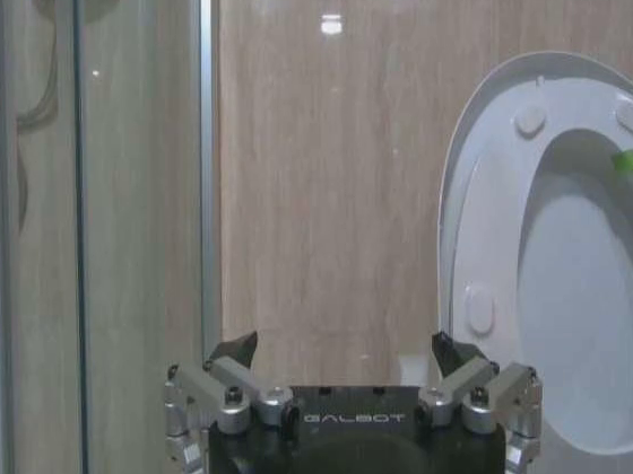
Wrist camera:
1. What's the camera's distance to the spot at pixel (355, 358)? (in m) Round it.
0.75
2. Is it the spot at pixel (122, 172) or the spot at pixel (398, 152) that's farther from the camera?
spot at pixel (398, 152)
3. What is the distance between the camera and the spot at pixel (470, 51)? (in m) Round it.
0.76
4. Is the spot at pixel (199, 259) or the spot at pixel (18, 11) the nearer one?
spot at pixel (18, 11)
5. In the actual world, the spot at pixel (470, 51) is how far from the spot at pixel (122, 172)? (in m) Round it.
0.68
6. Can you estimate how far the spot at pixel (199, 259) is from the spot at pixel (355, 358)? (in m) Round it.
0.34
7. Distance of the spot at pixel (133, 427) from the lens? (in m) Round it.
0.53
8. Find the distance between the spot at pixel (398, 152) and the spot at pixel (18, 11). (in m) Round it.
0.61
